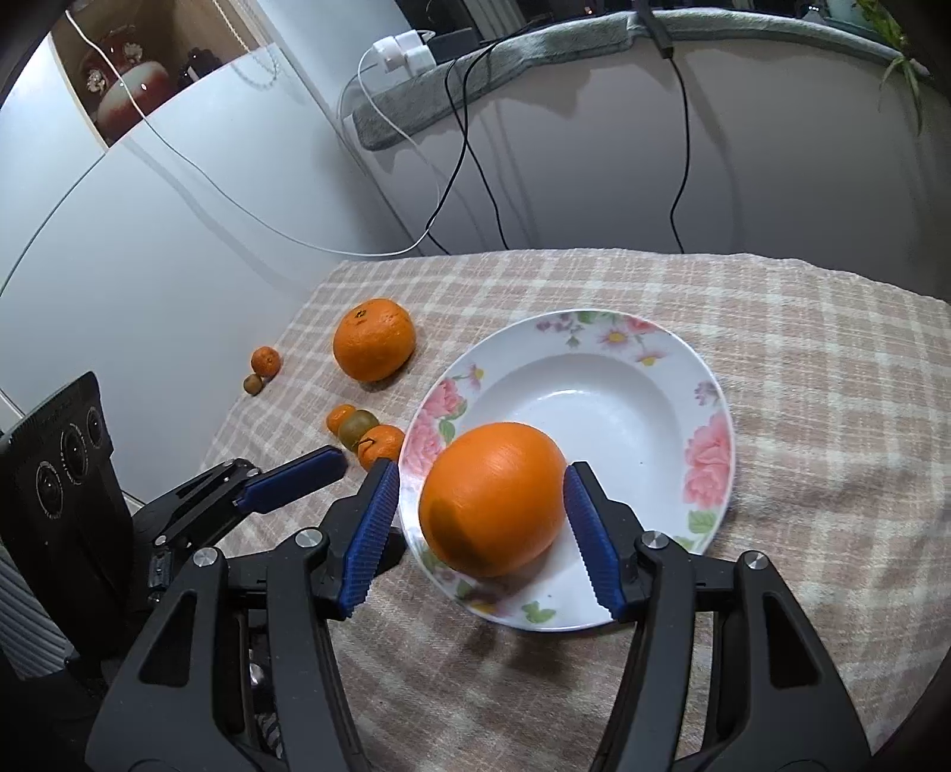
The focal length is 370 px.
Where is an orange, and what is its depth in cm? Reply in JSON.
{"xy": [374, 339], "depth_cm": 28.2}
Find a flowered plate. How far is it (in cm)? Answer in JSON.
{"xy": [625, 398], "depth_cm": 19.8}
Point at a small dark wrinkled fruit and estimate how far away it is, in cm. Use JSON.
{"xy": [252, 384], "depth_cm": 40.4}
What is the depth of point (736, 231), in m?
0.337
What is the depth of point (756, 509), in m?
0.136
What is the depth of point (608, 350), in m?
0.208
